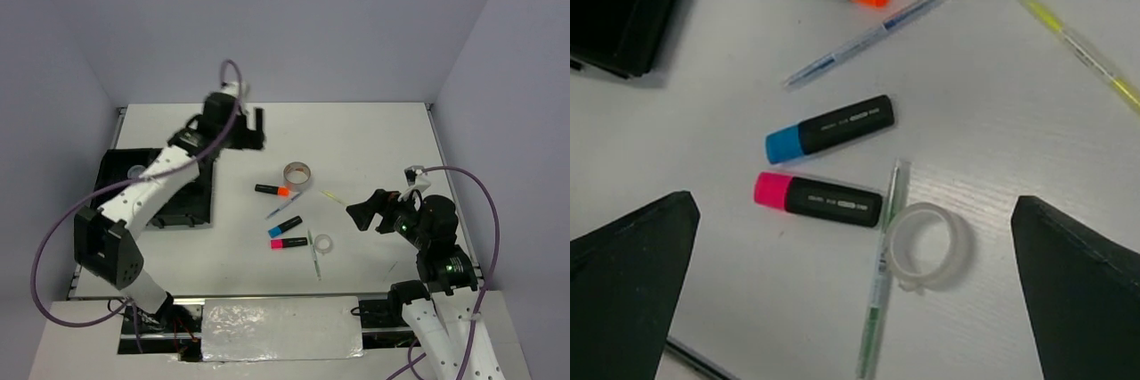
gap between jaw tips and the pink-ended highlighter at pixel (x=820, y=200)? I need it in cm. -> Close to 24.9cm.
